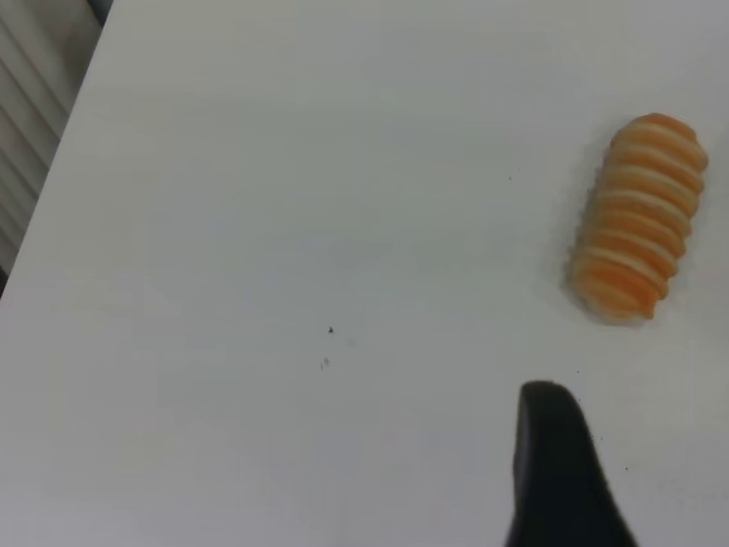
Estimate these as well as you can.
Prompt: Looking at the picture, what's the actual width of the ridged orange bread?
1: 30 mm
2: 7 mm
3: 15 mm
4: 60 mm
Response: 4

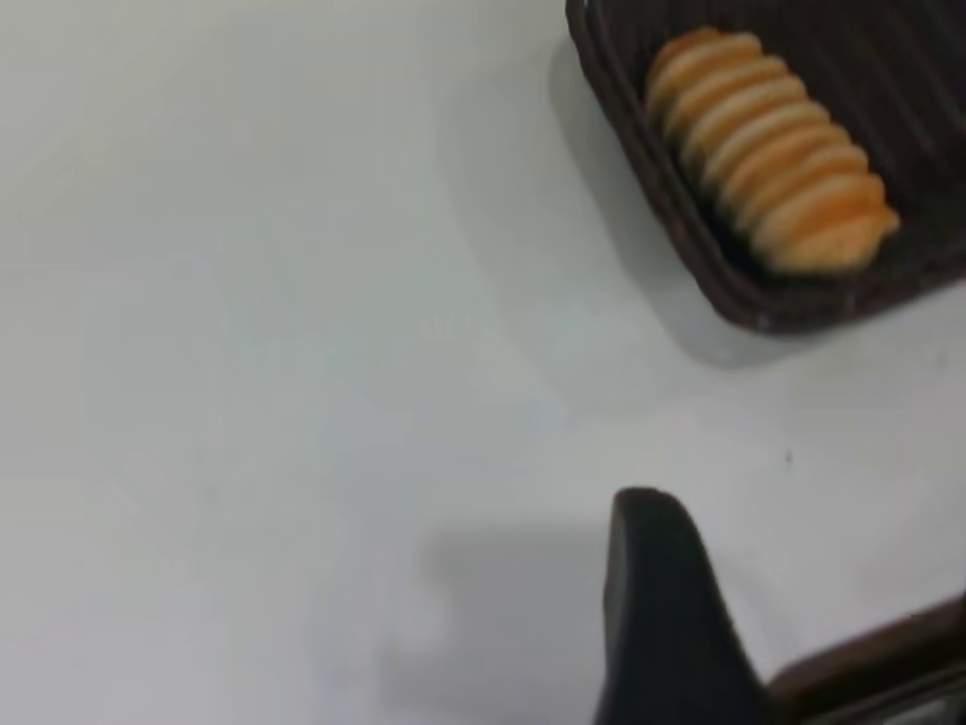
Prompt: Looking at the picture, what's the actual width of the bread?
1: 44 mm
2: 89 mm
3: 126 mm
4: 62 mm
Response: 4

